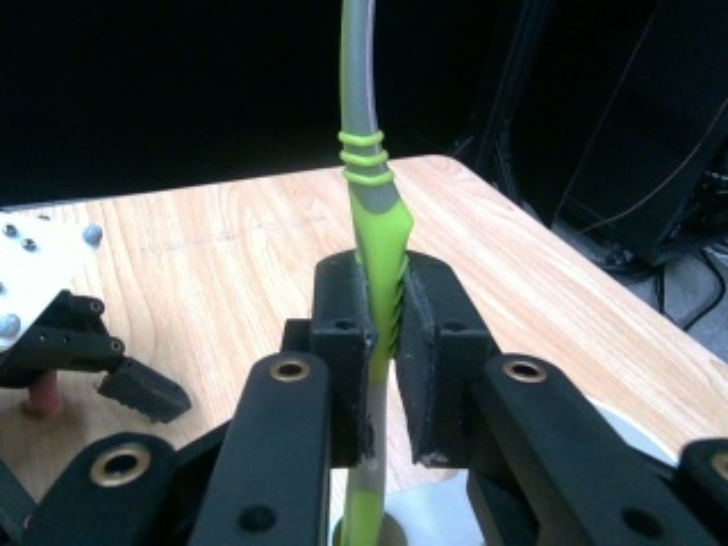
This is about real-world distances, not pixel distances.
> How far does the point at [98, 76] sit from the point at [133, 135]?
approximately 12.9 cm
> The point at [226, 365] is it farther from camera than the point at [133, 135]?
no
> How much is the distance from the point at [305, 194] to the point at [226, 365]?
approximately 20.6 cm
> What's the distance from my viewpoint to the point at [305, 194]?
approximately 44.7 cm
> Can you tell me whether the point at [610, 356] or the point at [55, 240] is closer to the camera?
the point at [55, 240]
> How far do you reckon the point at [610, 356] is from the point at [55, 240]?
approximately 33.0 cm
> Give me the range from the camera to the point at [567, 164].
approximately 146.7 cm
